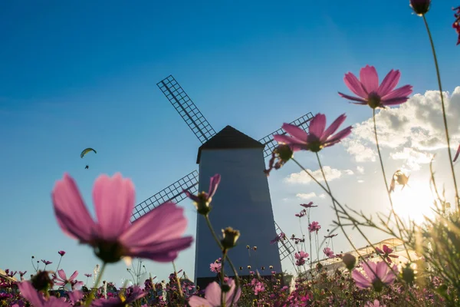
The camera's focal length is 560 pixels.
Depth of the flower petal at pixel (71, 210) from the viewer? Roughly 28.9 centimeters.
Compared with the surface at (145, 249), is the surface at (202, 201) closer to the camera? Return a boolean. False
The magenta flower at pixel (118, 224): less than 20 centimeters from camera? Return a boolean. False
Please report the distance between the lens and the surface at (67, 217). Roughly 28.7 centimeters.
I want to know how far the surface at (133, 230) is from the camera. Roughly 30.0 centimeters.
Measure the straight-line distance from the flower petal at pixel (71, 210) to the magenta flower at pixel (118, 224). Roughly 2.5 centimeters.
